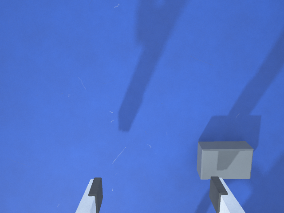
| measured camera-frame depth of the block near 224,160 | 7.4 inches |
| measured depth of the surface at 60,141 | 8.1 inches |
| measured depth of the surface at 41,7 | 7.0 inches |
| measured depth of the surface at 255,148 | 8.0 inches |
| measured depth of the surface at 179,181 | 8.4 inches |
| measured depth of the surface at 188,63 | 7.3 inches |
